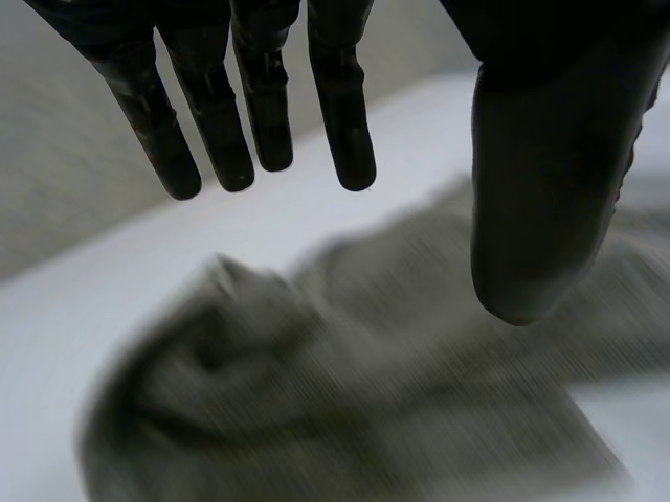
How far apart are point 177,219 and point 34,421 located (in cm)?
35.6

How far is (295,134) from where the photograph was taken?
83.7 cm

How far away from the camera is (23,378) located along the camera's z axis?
1.309 feet

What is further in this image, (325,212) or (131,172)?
(131,172)

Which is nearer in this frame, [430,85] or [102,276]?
[102,276]

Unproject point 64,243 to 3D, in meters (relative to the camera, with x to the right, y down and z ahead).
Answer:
(-0.432, -0.018, 0.649)

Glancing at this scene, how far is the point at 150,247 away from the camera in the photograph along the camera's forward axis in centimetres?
57.9

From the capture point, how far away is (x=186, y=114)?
2.295 feet

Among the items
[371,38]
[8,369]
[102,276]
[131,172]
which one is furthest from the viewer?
[371,38]

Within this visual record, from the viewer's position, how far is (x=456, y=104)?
2.510 feet

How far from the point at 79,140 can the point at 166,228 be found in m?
0.190

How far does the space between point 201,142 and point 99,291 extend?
33.0 centimetres

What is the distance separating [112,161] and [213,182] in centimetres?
16.2

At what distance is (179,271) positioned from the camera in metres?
0.498

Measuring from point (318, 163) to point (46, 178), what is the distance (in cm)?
41.4

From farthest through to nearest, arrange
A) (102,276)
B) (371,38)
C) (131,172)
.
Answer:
1. (371,38)
2. (131,172)
3. (102,276)

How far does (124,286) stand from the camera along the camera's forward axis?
1.655 feet

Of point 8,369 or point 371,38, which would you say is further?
point 371,38

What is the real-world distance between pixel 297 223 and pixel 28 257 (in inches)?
17.22

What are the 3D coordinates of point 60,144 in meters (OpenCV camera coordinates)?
(-0.412, -0.164, 0.608)

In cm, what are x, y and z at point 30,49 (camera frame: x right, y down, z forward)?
(-41.7, -28.1, 55.7)

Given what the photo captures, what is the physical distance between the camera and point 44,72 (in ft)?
1.879

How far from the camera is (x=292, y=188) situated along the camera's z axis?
2.043 ft
